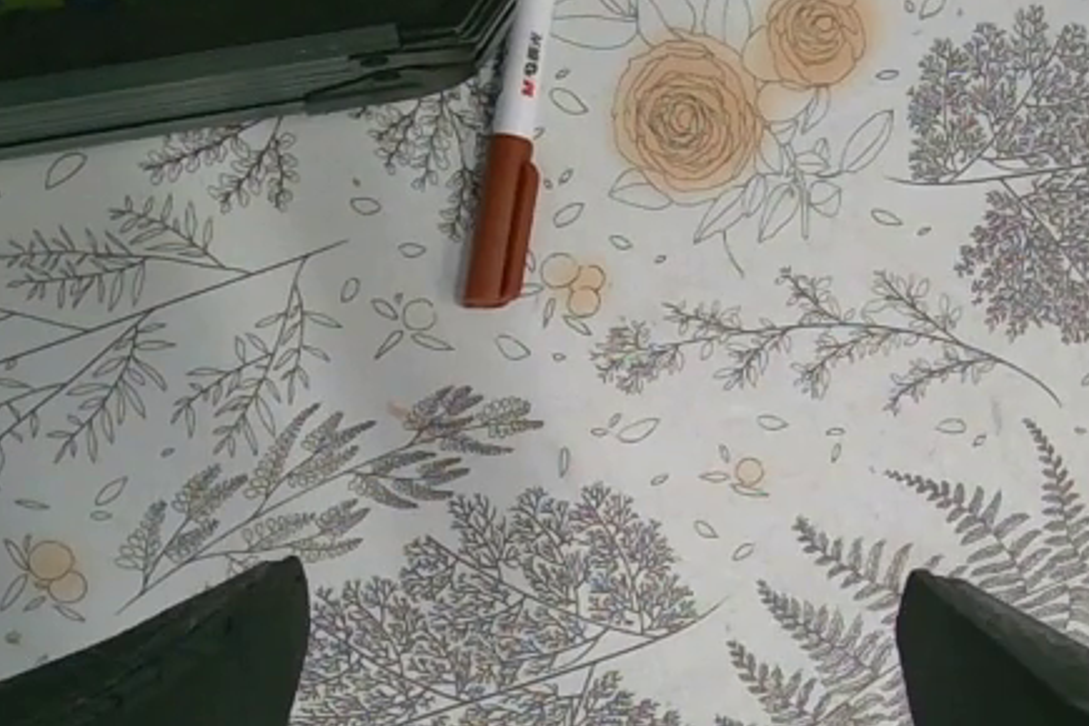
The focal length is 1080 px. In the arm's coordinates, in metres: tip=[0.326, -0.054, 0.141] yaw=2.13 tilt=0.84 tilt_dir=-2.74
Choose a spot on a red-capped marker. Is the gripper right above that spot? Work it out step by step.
Red-capped marker: pixel (521, 93)
Going straight down, the gripper lands at: (514, 515)
Error right in the image ≈ 0.001 m
Error up in the image ≈ 0.103 m
Image right, in the arm's axes = (cos(yaw), sin(yaw)) = (cos(2.13), sin(2.13)) = (-0.531, 0.848)
Image up, in the arm's axes = (-sin(yaw), cos(yaw)) = (-0.848, -0.531)
Move = error right × image right + error up × image up = 0.001 × (-0.531, 0.848) + 0.103 × (-0.848, -0.531) = (-0.088, -0.054) m
New position = tip + move = (0.326, -0.054) + (-0.088, -0.054) = (0.238, -0.108) m
Distance to move = √((-0.088)² + (-0.054)²) = 0.103 m
Lined up (within 0.02 m)? 0.103 ≥ 0.02, so no
